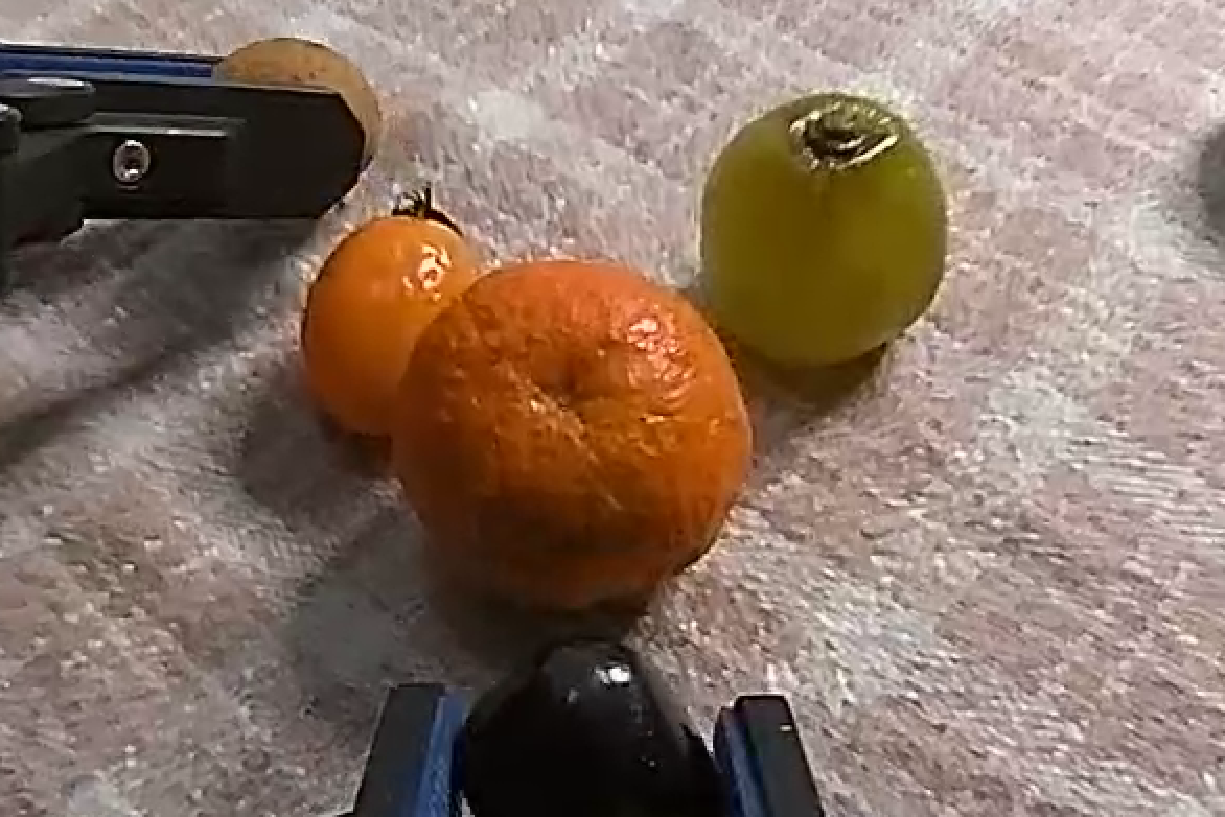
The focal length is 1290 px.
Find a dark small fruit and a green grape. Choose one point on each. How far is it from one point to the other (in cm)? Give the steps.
Dark small fruit: pixel (580, 759), depth ≈ 11.6 cm
Green grape: pixel (824, 201), depth ≈ 15.1 cm
Difference across the image ≈ 6.4 cm
Depth difference = 15.1 - 11.6 = 3.5 cm
Distance = √(difference across the image² + depth difference²) = √(6.4² + 3.5²) = 7.3 cm
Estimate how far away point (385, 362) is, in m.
0.158
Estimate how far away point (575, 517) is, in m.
0.131
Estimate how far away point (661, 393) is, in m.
0.132
